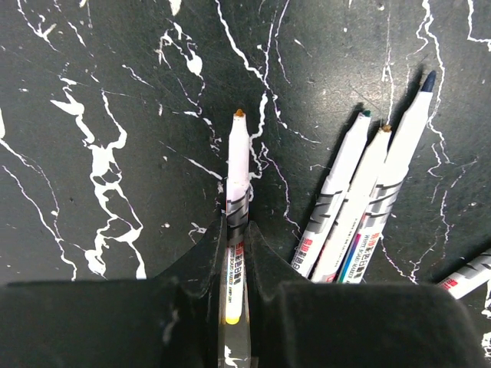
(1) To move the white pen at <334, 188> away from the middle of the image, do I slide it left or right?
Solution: Right.
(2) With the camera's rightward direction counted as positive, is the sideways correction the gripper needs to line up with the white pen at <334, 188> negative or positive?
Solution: Positive.
